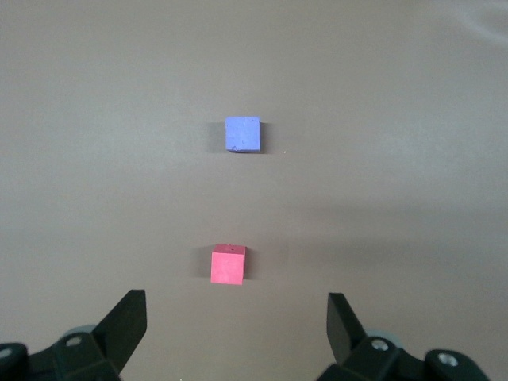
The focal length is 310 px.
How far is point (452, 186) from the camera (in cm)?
61.4
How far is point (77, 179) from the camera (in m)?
0.62
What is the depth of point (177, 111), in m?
0.61
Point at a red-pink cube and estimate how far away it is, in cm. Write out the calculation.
Position in the image: (228, 257)
Opposite edges: (226, 283), (229, 245)
Apparent size = sqrt((229 - 226)^2 + (283 - 245)^2) = 38 px
True size: about 7.5 cm
Depth = focal length * true size / apparent size = 310 * 7.5 / 38 = 61.2 cm
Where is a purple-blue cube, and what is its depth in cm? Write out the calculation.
Position in the image: (242, 128)
Opposite edges: (242, 117), (242, 152)
Apparent size = 152 - 117 = 35 px
True size: about 6.2 cm
Depth = focal length * true size / apparent size = 310 * 6.2 / 35 = 54.9 cm
